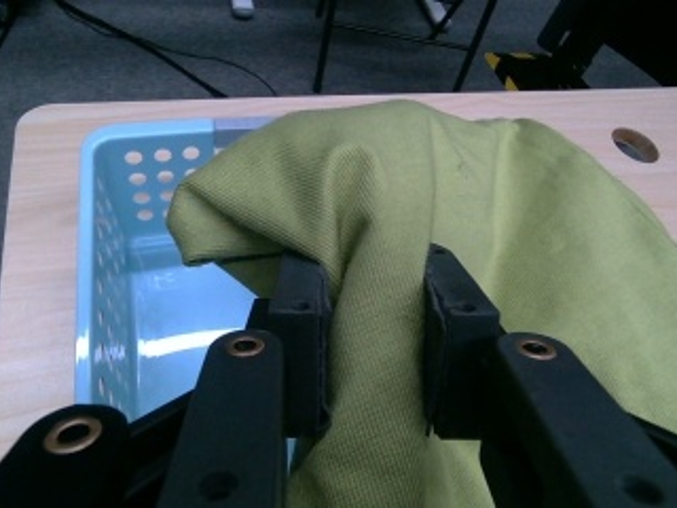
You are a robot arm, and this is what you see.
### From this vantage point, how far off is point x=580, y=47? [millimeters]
Its depth is about 1405 millimeters.

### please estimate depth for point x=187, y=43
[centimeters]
146.8 centimeters from the camera.

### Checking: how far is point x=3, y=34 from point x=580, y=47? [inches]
roughly 69.1 inches

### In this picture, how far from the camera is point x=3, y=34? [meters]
It's 1.357 meters away.

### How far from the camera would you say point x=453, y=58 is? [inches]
Around 66.9 inches.

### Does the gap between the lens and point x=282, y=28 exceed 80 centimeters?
yes

